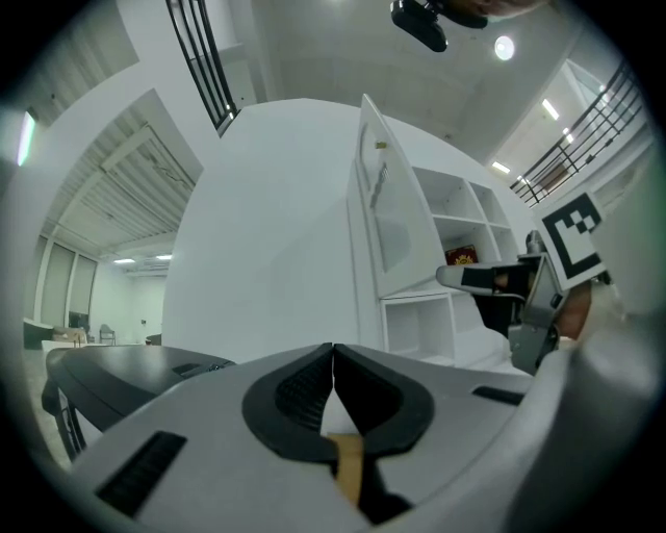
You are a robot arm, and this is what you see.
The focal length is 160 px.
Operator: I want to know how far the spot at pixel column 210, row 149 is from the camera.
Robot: 40.0 in
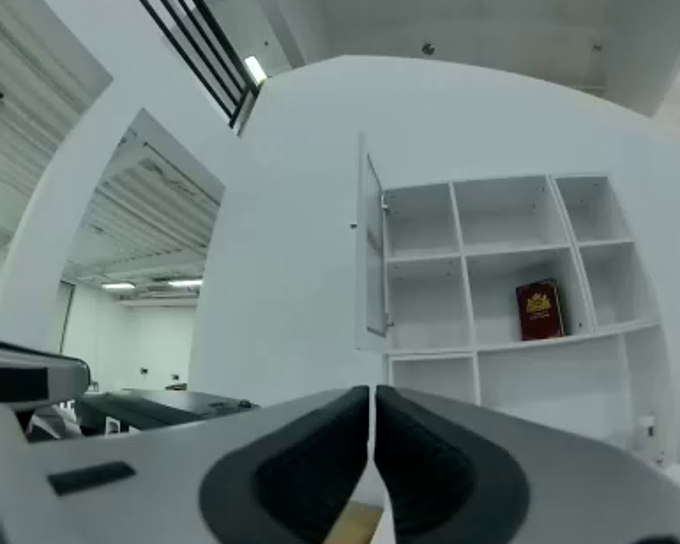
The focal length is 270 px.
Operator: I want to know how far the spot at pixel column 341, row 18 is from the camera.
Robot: 132.1 in
